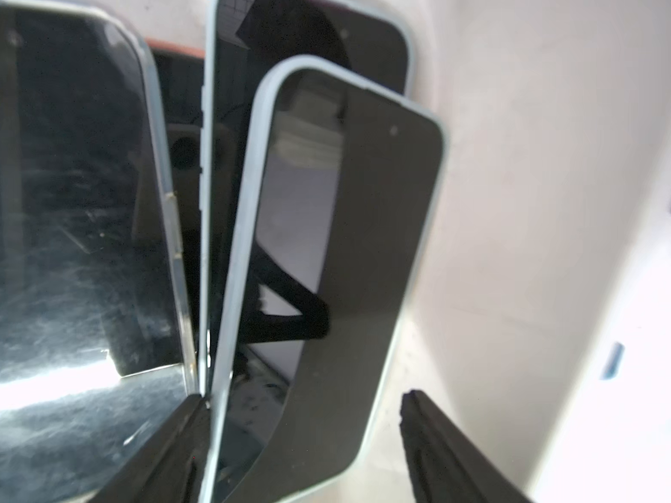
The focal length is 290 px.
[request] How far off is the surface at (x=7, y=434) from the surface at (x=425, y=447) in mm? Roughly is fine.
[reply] 131
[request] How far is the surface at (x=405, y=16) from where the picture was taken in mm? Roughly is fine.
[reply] 110
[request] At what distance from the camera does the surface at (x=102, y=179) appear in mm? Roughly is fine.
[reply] 79
